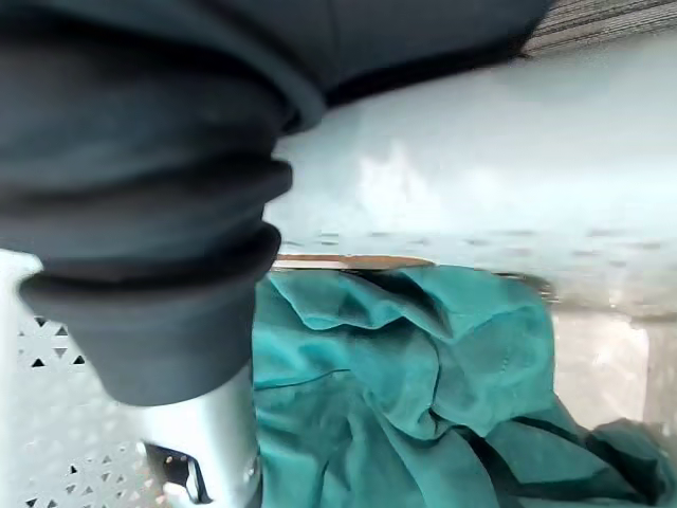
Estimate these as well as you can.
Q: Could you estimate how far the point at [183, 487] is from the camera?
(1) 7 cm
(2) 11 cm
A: 1
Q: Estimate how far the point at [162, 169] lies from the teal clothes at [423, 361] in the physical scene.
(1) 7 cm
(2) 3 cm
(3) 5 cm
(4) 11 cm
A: 4
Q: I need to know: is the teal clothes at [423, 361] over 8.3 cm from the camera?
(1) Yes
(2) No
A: 1
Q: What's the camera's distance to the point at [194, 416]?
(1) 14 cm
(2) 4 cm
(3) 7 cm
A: 3
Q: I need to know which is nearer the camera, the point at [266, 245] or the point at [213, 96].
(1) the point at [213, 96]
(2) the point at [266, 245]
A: 1
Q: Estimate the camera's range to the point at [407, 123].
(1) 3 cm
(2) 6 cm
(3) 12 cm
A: 2
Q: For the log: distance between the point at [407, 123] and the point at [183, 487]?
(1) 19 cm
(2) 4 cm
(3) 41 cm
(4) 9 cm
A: 4
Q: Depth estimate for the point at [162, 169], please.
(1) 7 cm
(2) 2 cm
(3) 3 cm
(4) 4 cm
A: 4
